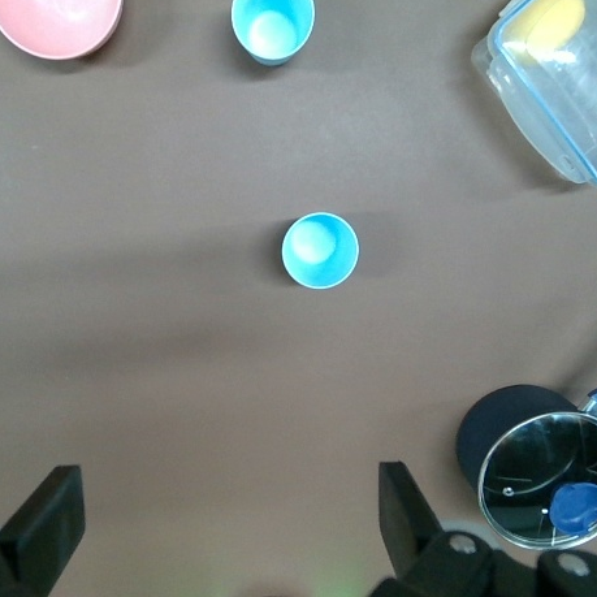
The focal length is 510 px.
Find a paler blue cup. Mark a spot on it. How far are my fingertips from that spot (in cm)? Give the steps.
Where the fingertips would meet: at (232, 470), depth: about 16.4 cm
Paler blue cup: at (272, 8), depth: about 51.9 cm
Ahead = object depth - fingertip depth = 51.9 - 16.4 = 35.5 cm
Right of the fingertips: about 1.8 cm
Down from the fingertips: about -34.9 cm
Straight-line distance = sqrt(ahead^2 + right^2 + down^2) = sqrt(35.5^2 + 1.8^2 + (-34.9)^2) = 49.8 cm
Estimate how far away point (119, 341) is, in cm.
60.9
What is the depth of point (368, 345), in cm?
60.7
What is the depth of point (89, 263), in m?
0.588
